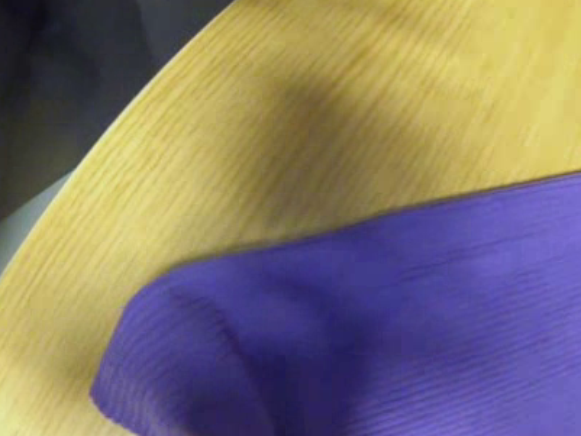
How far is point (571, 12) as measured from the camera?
19.6 cm

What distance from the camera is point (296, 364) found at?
0.440 feet

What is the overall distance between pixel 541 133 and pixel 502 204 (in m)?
0.046

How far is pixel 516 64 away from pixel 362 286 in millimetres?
134

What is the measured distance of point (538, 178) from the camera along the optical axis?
16.3 centimetres

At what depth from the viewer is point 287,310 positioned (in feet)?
0.448

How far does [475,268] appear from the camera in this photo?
149 millimetres

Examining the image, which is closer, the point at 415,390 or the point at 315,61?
the point at 415,390

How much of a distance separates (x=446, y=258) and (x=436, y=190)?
27mm

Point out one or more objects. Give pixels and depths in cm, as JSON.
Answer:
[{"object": "purple garment", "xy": [494, 332], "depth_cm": 14.4}]

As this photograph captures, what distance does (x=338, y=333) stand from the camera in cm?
13.8

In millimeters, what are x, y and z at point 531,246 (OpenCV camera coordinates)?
(88, 9, 154)

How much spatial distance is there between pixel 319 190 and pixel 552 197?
0.092 metres

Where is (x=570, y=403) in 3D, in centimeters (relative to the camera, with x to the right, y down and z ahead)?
(10.9, 7.4, 14.0)

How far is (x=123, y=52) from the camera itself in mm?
843

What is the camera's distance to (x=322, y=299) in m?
0.139

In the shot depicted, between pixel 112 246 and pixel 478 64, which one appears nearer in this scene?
pixel 112 246
